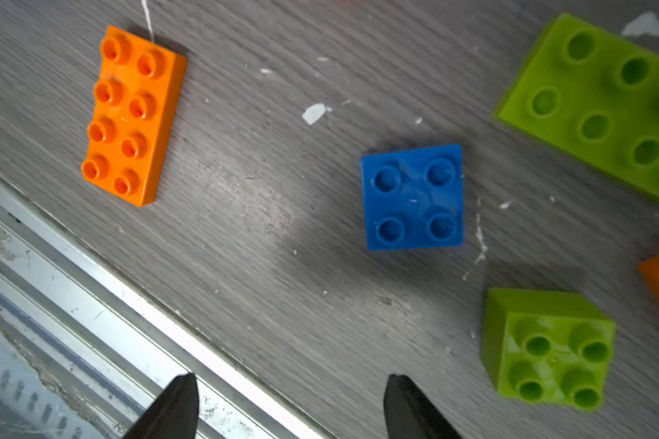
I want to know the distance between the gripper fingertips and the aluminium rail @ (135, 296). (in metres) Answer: 0.109
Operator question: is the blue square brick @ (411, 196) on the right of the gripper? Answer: yes
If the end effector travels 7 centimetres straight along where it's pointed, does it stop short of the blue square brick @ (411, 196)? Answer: no
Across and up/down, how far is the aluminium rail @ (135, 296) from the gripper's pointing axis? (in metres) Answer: 0.086 left / 0.022 down
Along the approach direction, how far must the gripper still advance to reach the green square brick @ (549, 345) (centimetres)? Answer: 0.9
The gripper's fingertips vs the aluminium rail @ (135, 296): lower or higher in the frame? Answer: lower
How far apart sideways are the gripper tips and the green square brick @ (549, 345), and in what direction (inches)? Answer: 3.1 right
